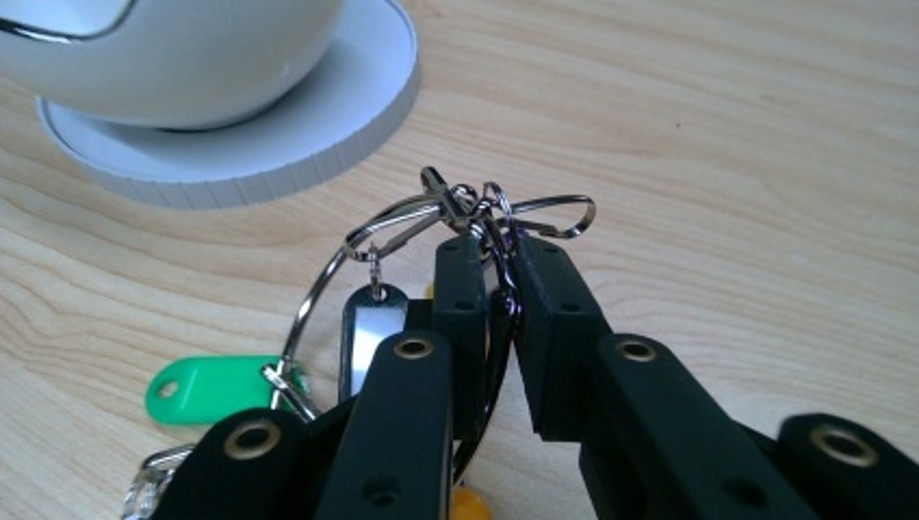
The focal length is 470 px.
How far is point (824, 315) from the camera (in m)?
0.163
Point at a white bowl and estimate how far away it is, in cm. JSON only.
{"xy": [161, 63], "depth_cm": 13.6}
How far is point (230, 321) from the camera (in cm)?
15.9
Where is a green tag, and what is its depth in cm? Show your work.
Location: (209, 386)
Edges: (148, 390), (272, 390)
Apparent span = 272 - 148 = 124 px
Real span ≈ 3.8 cm
Depth = focal length * real span / apparent span = 470 * 3.8 / 124 = 14.4 cm
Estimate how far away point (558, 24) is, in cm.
26.1
